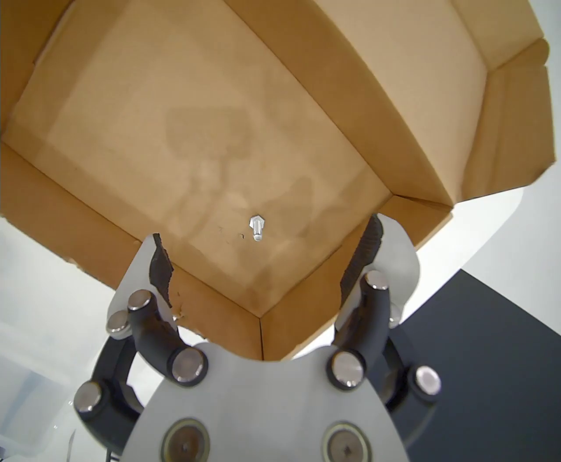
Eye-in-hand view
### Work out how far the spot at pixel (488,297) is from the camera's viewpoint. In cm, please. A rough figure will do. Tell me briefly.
The spot at pixel (488,297) sits 65 cm from the camera.

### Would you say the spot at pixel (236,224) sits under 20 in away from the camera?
Yes.

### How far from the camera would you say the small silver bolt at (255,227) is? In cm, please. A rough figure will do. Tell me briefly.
Measured from the camera, the small silver bolt at (255,227) is 20 cm away.

